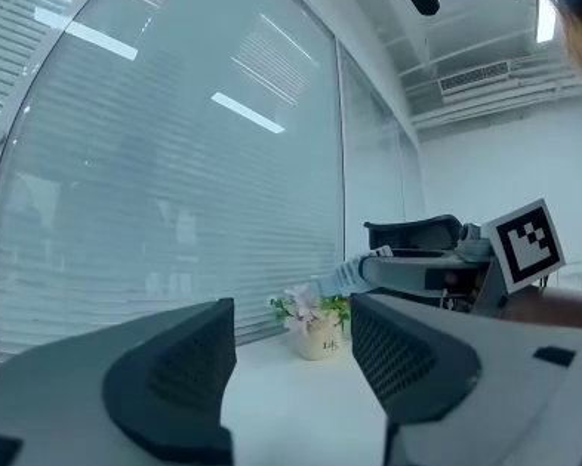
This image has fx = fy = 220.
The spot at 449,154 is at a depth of 98.9 inches.
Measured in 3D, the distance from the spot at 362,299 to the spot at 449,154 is 132.7 inches.
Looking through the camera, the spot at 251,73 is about 23.3 inches away.
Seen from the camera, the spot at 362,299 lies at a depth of 3.9 inches.
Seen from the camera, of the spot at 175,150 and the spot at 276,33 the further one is the spot at 276,33.
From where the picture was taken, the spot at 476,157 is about 90.8 inches away.
